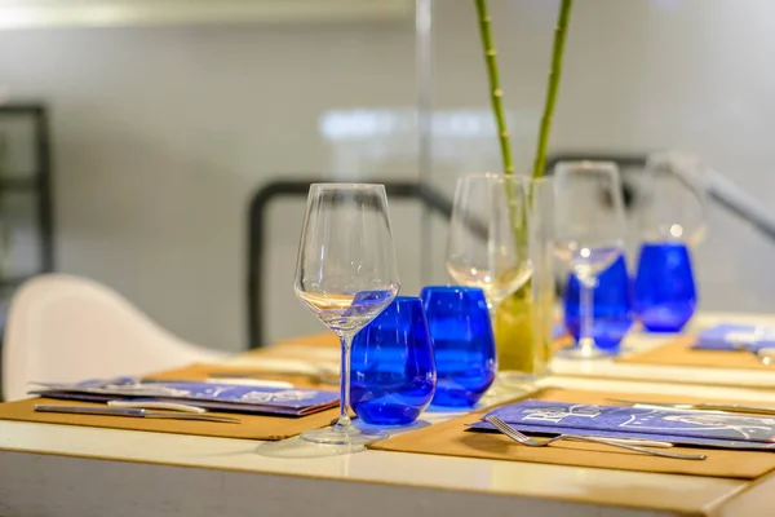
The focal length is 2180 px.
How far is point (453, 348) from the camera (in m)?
1.959
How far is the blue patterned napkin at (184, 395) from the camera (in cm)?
198.0
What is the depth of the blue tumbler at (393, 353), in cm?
183.9
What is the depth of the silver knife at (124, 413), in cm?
191.0
